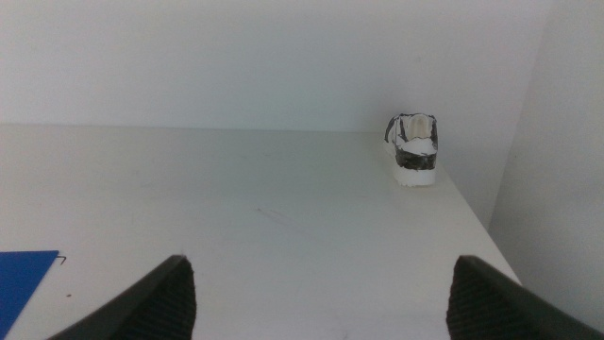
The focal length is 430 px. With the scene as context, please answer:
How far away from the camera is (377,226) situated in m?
0.44

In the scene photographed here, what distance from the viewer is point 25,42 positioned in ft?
1.94

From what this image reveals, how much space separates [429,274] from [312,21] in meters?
0.38

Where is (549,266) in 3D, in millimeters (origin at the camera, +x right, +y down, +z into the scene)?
(332, 124, 561)

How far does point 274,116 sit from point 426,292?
1.228 feet

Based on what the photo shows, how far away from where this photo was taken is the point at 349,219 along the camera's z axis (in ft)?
1.46

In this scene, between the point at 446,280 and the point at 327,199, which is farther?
the point at 327,199

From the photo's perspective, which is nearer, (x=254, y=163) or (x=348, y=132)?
(x=254, y=163)

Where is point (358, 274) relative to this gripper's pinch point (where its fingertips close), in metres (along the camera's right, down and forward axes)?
(0.047, 0.056, 0.251)

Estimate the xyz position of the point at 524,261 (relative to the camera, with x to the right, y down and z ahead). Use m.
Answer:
(0.329, 0.128, 0.618)

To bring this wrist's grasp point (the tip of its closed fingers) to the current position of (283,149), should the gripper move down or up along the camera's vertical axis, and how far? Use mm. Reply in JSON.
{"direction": "up", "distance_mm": 64}

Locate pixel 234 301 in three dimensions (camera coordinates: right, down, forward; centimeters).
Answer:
(-4.8, 10.2, 33.7)

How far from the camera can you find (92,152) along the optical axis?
57.9 cm

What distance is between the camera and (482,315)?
3.94 inches

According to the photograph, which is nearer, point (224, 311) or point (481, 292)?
point (481, 292)

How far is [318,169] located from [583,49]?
350 mm

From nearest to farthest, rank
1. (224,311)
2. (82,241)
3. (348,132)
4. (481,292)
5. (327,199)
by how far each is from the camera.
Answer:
(481,292) → (224,311) → (82,241) → (327,199) → (348,132)

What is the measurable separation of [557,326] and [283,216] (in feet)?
1.23

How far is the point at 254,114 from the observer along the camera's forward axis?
645mm

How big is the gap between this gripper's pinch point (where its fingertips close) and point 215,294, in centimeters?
24.5

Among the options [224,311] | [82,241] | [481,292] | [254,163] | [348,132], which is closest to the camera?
[481,292]

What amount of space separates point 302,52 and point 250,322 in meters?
0.40

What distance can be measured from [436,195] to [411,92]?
19.7cm

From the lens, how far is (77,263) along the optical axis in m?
0.37

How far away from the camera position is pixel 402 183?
50.9cm

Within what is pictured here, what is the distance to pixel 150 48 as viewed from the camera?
0.60 metres

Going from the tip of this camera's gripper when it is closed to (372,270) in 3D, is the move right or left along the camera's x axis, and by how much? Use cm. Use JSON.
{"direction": "right", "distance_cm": 6.0}
